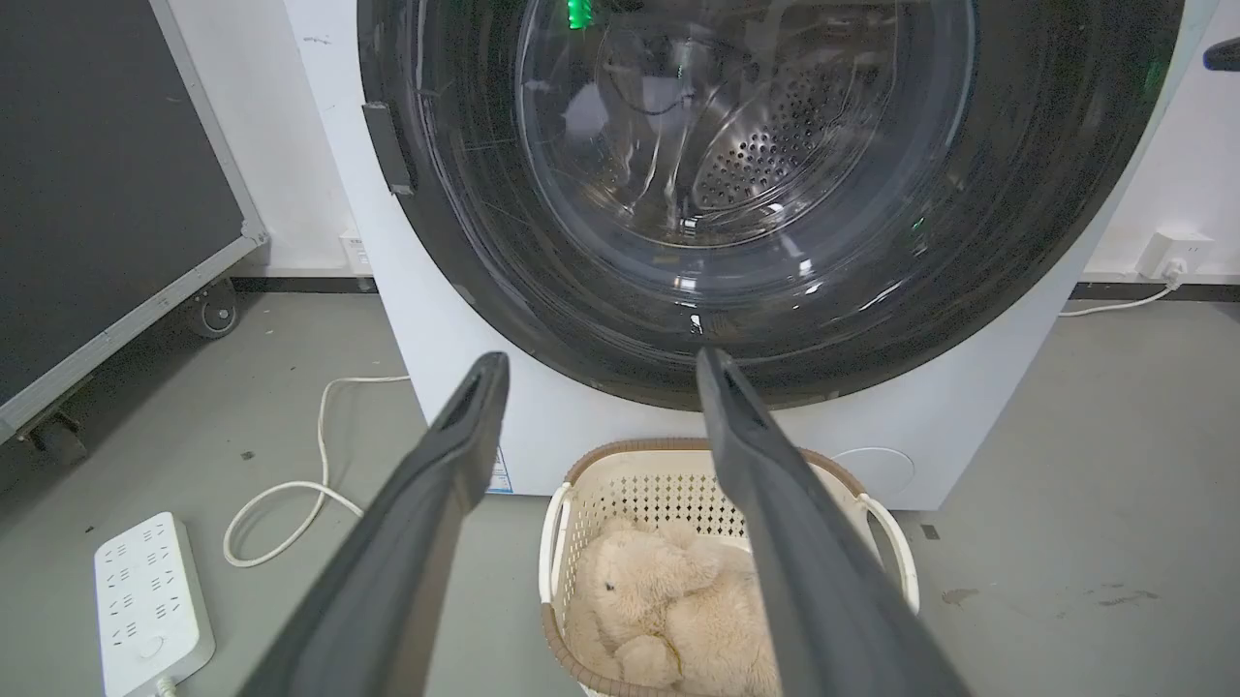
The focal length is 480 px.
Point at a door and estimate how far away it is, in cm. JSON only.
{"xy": [1016, 243], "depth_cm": 31.2}
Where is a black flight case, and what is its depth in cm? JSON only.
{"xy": [97, 144], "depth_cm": 69.7}
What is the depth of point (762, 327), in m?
0.39
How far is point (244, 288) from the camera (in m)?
1.16
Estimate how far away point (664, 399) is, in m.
0.42
